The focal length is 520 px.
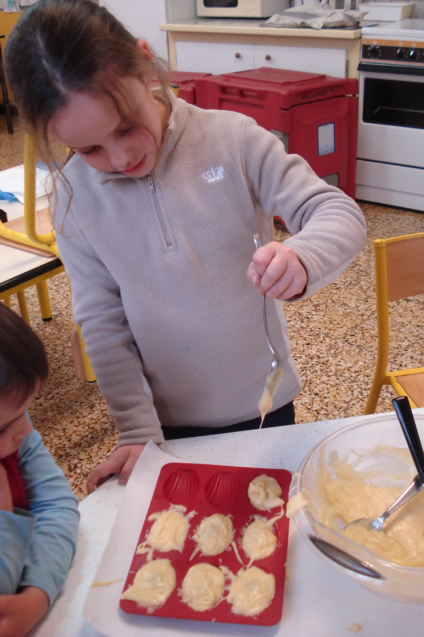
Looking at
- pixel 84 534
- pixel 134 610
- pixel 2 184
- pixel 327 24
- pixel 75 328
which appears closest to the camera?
pixel 134 610

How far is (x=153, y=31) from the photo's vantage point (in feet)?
11.7

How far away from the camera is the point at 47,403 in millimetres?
2023

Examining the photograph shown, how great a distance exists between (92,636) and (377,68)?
2.91 m

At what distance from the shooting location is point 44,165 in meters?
0.90

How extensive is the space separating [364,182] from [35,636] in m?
3.06

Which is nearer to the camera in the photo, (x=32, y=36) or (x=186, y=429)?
(x=32, y=36)

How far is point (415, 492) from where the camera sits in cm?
67

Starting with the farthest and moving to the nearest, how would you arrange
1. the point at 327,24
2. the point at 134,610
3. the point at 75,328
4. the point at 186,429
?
the point at 327,24, the point at 75,328, the point at 186,429, the point at 134,610

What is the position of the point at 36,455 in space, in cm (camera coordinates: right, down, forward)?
(-25, 20, 75)

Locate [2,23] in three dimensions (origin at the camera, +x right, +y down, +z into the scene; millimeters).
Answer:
(-2046, -2890, 5098)

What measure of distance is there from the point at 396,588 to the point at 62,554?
39 centimetres

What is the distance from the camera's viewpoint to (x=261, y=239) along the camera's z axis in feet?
3.12

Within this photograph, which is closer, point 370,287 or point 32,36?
point 32,36

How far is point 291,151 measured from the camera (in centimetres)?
286

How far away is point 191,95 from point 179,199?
8.48 ft

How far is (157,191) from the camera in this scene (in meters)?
0.87

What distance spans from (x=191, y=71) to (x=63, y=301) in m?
1.92

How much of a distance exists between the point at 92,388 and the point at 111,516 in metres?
1.42

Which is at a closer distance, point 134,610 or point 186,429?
point 134,610

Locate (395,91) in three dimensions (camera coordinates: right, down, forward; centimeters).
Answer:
(98, -122, 279)

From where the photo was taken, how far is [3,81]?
4.71 metres

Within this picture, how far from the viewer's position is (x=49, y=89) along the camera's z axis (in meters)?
0.67
